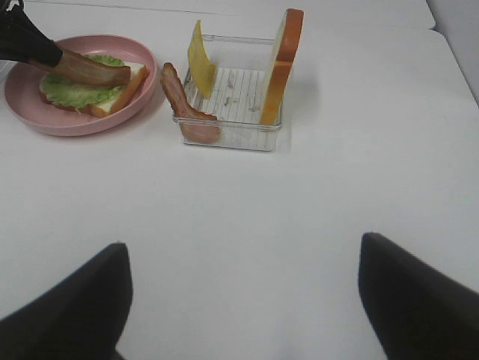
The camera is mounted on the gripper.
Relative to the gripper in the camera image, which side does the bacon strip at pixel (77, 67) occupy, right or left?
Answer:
left
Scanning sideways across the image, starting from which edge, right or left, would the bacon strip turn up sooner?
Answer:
left
